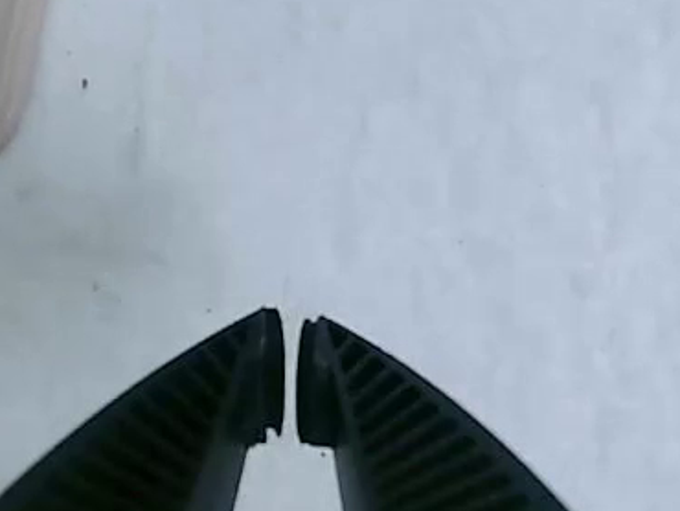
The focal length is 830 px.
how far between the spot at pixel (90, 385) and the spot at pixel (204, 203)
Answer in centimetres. About 4.9 centimetres.
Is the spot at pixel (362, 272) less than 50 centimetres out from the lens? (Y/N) Y
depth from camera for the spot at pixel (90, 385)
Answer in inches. 7.5 inches.
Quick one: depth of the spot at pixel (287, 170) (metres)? 0.187 metres from the camera.
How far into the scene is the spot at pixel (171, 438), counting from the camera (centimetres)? Around 10.4 centimetres.
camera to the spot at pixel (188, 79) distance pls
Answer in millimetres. The camera is 188 millimetres from the spot at pixel (188, 79).
